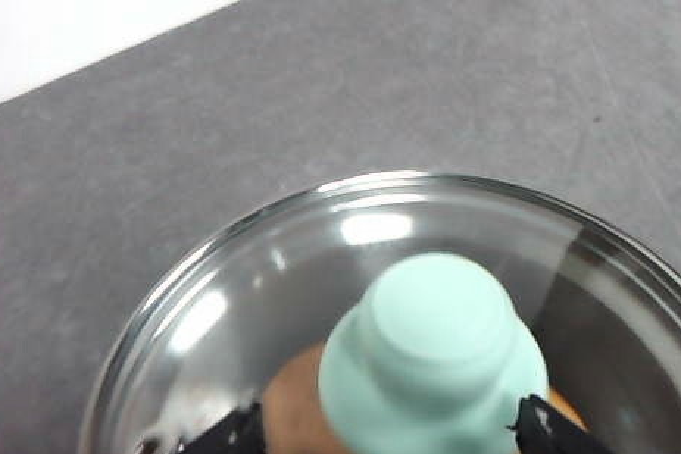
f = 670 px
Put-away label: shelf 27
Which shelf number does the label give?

Shelf 27

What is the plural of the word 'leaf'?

The plural of 'leaf' is 'leaves'.

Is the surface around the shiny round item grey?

Yes, it is grey.

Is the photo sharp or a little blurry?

The photo is a little blurry.

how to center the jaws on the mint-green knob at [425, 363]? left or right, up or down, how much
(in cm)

Getting the TCP in line with the mint-green knob at [425, 363] takes 0.5 centimeters right and 1.0 centimeters up.

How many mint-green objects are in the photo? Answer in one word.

One

